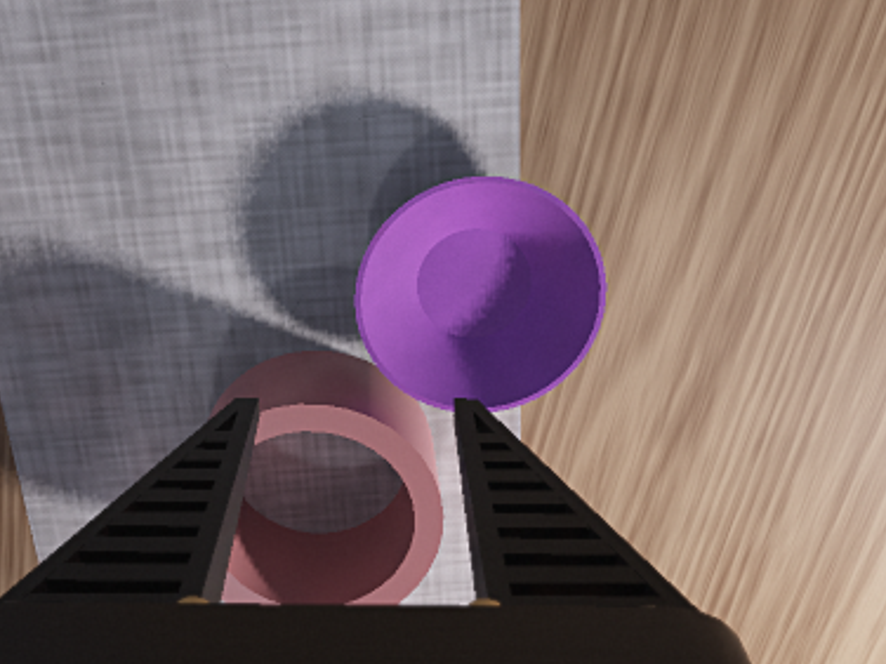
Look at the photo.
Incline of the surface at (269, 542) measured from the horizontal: 90 deg
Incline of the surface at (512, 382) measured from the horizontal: 43 deg
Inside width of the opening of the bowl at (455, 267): 8.7cm
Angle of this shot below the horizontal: 68 deg
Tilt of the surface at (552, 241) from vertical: 49 deg
